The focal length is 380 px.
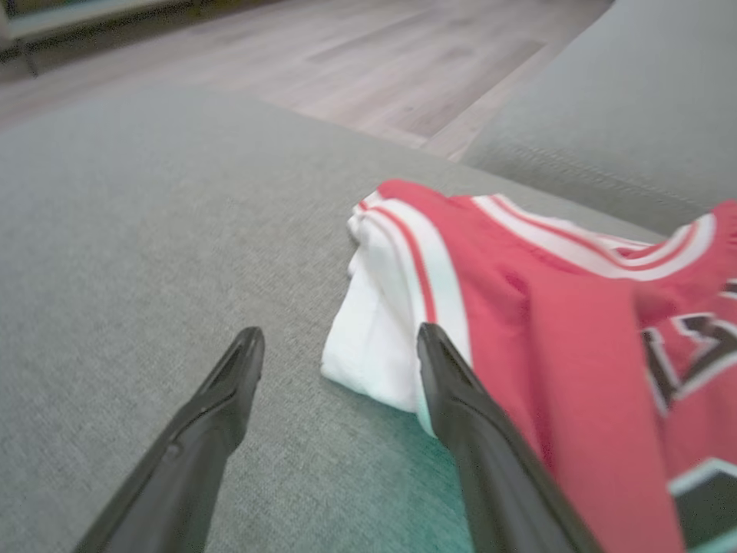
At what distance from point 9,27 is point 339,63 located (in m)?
1.200

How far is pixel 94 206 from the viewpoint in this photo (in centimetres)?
22.0

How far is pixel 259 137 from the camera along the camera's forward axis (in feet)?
0.993

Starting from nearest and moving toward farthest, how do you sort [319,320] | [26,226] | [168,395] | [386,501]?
[386,501] < [168,395] < [319,320] < [26,226]

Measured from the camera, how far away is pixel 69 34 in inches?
69.05

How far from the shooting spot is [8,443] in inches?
4.70

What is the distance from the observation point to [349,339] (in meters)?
0.148

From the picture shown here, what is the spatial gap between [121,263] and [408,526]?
0.178m

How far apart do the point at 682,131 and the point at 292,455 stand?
46.9 cm

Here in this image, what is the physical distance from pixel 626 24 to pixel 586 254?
2.417 ft

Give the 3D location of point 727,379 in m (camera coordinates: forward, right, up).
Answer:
(0.107, 0.098, -0.028)

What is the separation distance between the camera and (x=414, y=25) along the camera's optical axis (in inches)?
77.26

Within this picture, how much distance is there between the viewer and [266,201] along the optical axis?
230 millimetres

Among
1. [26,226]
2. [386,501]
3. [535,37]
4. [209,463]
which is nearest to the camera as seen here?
[209,463]

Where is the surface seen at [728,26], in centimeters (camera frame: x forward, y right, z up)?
(70.7, 62.7, 43.5)

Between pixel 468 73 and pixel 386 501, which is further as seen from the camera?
pixel 468 73

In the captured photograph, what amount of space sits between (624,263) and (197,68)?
168.9cm

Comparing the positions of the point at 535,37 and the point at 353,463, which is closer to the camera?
the point at 353,463

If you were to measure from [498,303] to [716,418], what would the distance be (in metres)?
0.064

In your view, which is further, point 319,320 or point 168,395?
point 319,320

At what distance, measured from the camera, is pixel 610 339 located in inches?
4.55

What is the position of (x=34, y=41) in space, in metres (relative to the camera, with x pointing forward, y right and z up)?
(1.616, -1.512, 1.074)

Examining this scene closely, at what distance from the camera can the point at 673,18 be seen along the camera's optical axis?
72.4 cm
